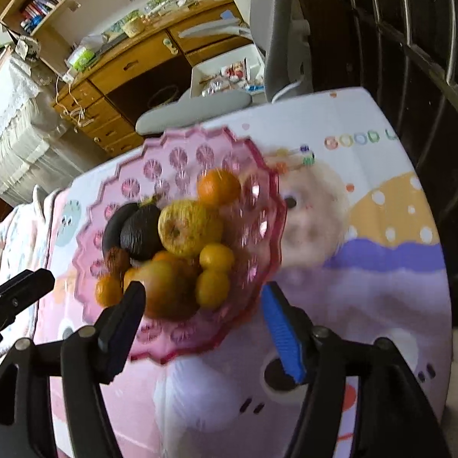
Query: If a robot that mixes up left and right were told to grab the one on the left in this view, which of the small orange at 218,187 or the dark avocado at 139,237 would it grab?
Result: The small orange
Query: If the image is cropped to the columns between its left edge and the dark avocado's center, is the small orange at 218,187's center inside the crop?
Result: No
